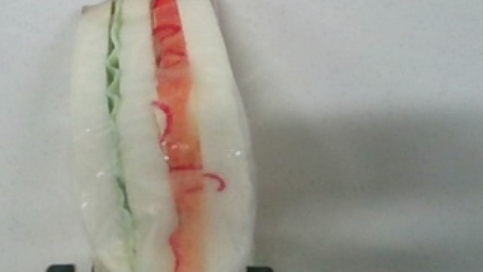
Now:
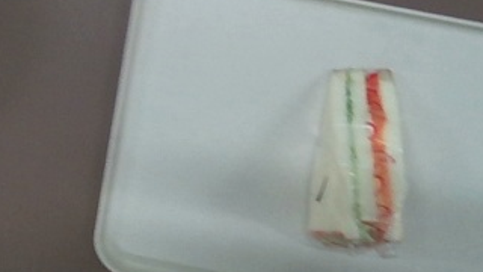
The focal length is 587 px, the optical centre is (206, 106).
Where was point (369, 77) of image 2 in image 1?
[156, 1]
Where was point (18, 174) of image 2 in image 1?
out of view
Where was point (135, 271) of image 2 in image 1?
out of view
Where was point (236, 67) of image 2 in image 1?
out of view
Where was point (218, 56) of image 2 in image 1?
out of view
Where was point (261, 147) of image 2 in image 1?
out of view
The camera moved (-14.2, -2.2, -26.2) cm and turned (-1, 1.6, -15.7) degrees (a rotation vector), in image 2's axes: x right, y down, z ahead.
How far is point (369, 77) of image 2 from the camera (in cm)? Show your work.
Same point in image 1: (156, 1)
Lens distortion: small
Without the rotation = (156, 1) rotated by (1, -1.6, 15.7) degrees = (171, -22)
Parallax in x = 171 - 369 = -198 px
Pixels from centre = 171 - 206 = -35 px
Depth = (focal length * move right - pixels from centre * move ahead) / parallax = (587 * (-14.2) - (-35) * (-26.2)) / (-198) = (-8335.4 - 917) / (-198) = -9252.4 / (-198) = 46.7 cm
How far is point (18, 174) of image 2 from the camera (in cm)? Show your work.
Same point in image 1: out of view, so can't triangulate
Estimated depth: about 50.9 cm
